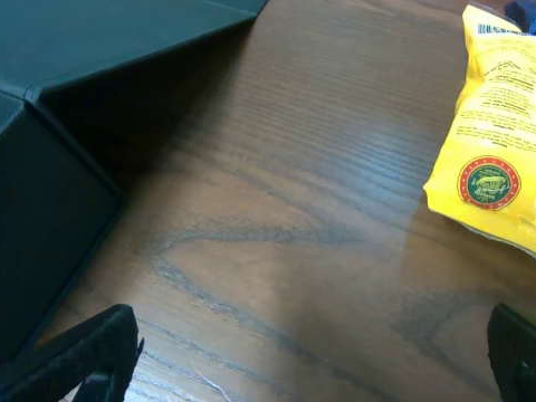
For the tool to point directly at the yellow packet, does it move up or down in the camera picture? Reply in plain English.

Aiming the end effector at the yellow packet requires, in the camera image, a move up.

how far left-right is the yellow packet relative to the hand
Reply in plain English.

To line the gripper up with the yellow packet, it needs to move 0.105 m right.

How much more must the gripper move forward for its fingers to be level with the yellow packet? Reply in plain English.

Counting only the direction the gripper points, the yellow packet is ahead of the jaw tips by 0.084 m.

